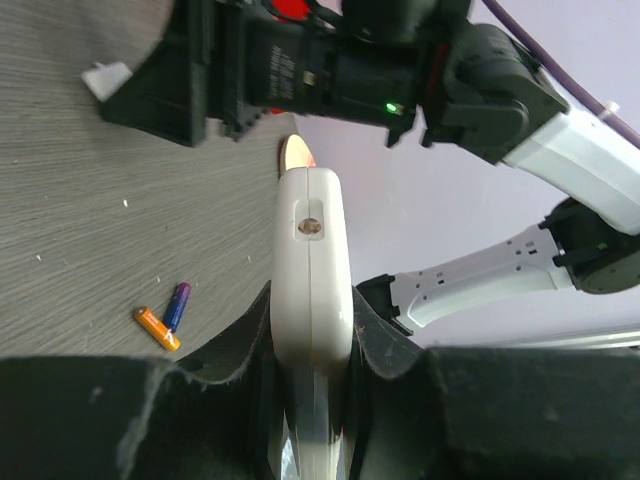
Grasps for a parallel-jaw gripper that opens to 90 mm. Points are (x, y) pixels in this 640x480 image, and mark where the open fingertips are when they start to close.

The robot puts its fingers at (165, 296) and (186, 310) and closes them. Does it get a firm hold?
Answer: Yes

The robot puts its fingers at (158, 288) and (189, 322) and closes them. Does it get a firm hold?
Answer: Yes

